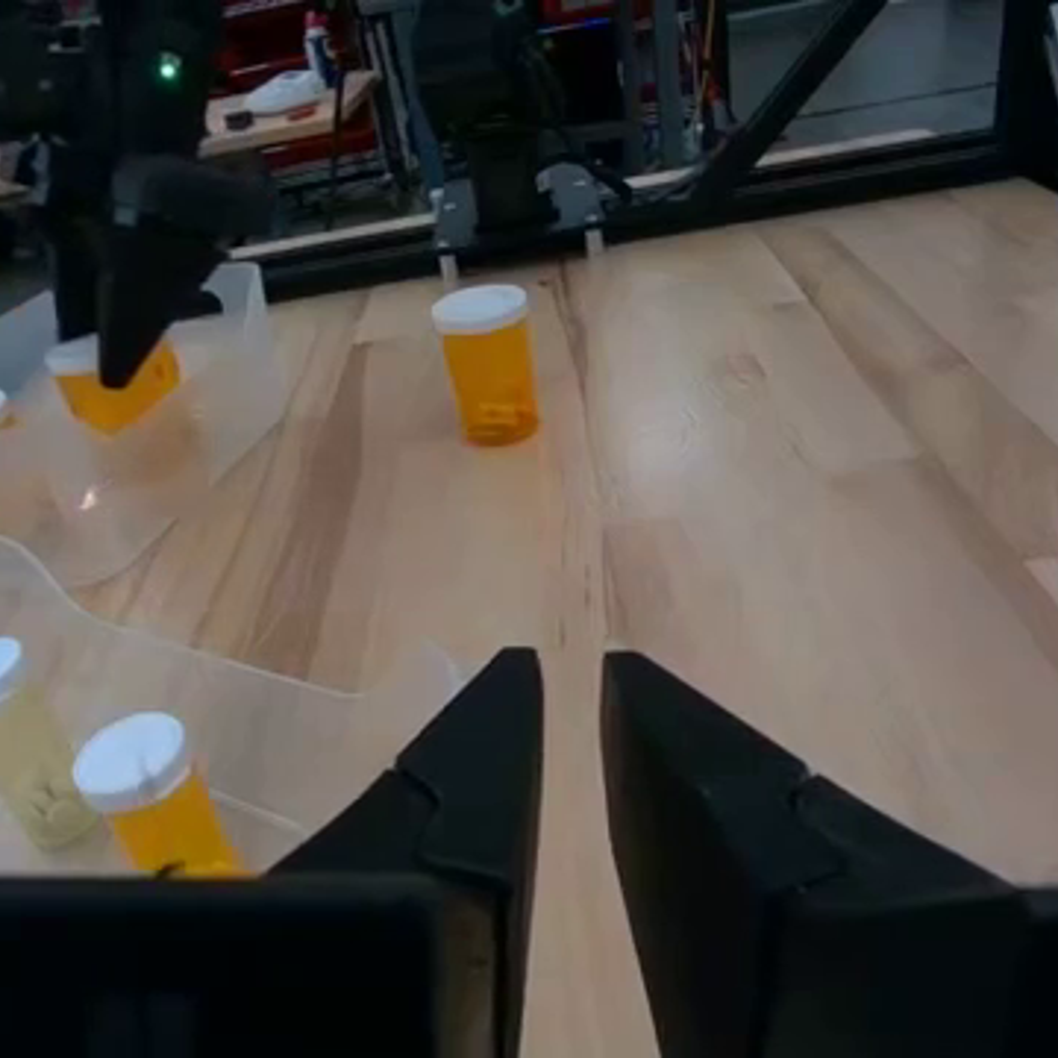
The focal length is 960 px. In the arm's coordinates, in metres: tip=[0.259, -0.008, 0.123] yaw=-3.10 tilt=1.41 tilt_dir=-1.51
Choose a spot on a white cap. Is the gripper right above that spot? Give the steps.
White cap: pixel (133, 762)
Where the gripper would land: below the image
Error right in the image ≈ -0.107 m
Error up in the image ≈ 0.081 m
Image right, in the arm's axes = (cos(yaw), sin(yaw)) = (cos(-3.10), sin(-3.10)) = (-0.999, -0.042)
Image up, in the arm's axes = (-sin(yaw), cos(yaw)) = (0.042, -0.999)
Move = error right × image right + error up × image up = -0.107 × (-0.999, -0.042) + 0.081 × (0.042, -0.999) = (0.110, -0.076) m
New position = tip + move = (0.259, -0.008) + (0.110, -0.076) = (0.369, -0.084) m
Length of the move = √(0.110² + (-0.076)²) = 0.134 m
Lined up (within 0.02 m)? 0.134 ≥ 0.02, so no
